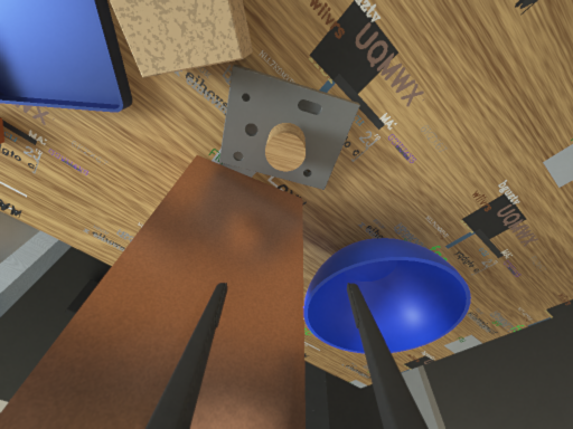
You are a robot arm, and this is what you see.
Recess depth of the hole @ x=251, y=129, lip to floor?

approximately 0.5 centimeters

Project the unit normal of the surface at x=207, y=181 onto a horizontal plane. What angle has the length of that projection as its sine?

approximately 90 deg

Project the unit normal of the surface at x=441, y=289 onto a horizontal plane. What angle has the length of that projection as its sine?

approximately 62 deg

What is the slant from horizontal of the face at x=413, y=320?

approximately 65 deg

